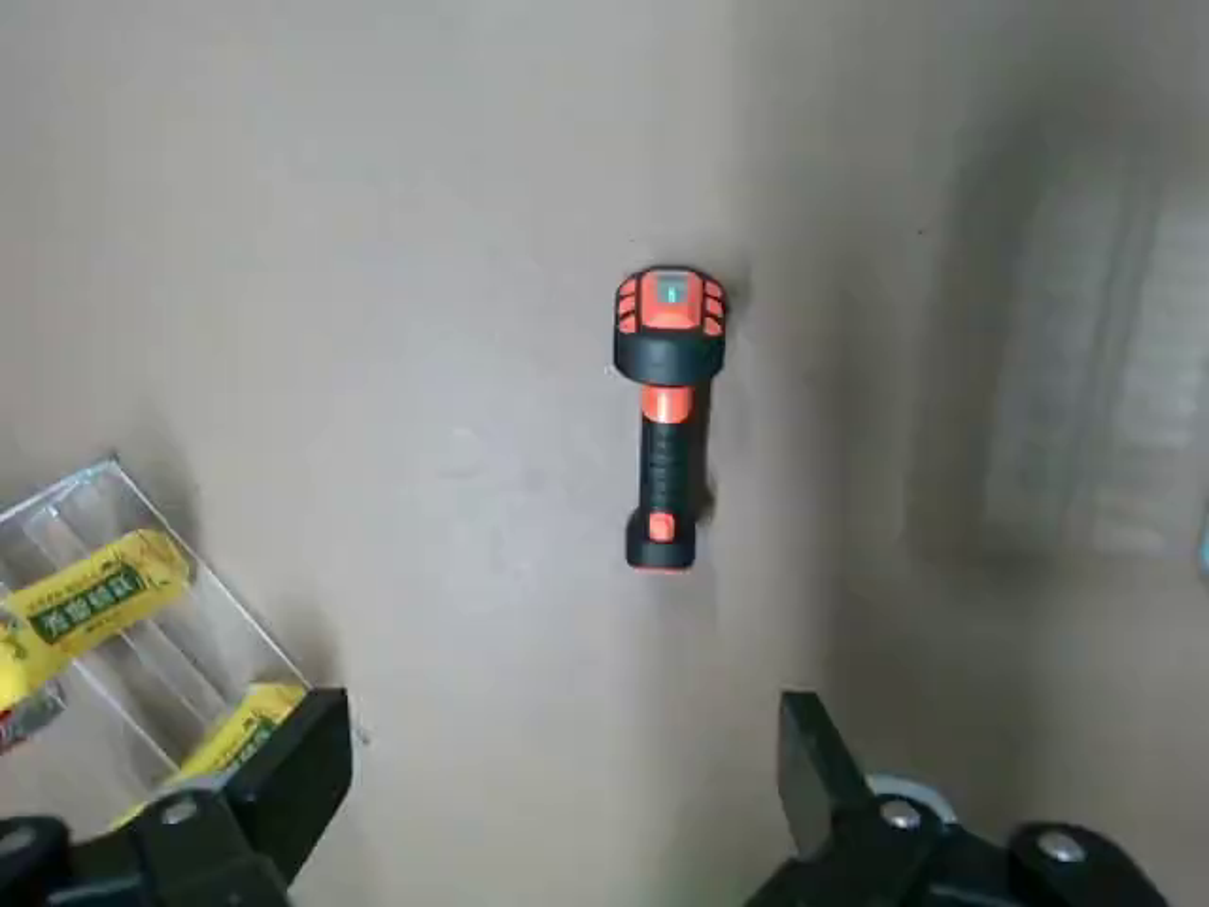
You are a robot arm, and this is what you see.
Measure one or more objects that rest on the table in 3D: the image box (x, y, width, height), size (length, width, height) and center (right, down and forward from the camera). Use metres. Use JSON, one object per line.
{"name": "black orange barcode scanner", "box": [614, 266, 113, 305], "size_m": [0.194, 0.067, 0.090], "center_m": [0.041, -0.023, 0.485]}

